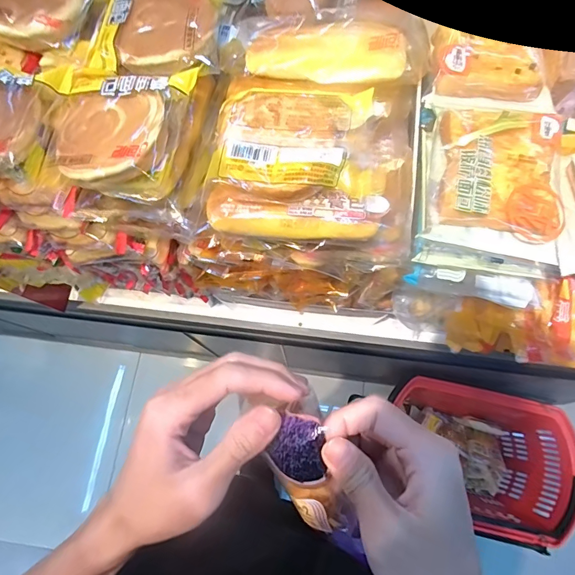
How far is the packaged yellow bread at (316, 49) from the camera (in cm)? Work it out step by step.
Edge pixels: (245, 56), (407, 51)
Real size ≈ 14.8 cm
Apparent size = √((407 - 245)² + (56 - 51)²) = 162 px
Focal length ≈ 400 px
Distance from the camera = focal length × real size / apparent size = 400 × 14.8 / 162 = 36.5 cm
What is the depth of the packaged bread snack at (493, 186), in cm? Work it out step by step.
Edge pixels: (495, 100), (495, 273)
Real size ≈ 13.8 cm
Apparent size = 273 - 100 = 173 px
Distance from the camera = focal length × real size / apparent size = 400 × 13.8 / 173 = 31.9 cm
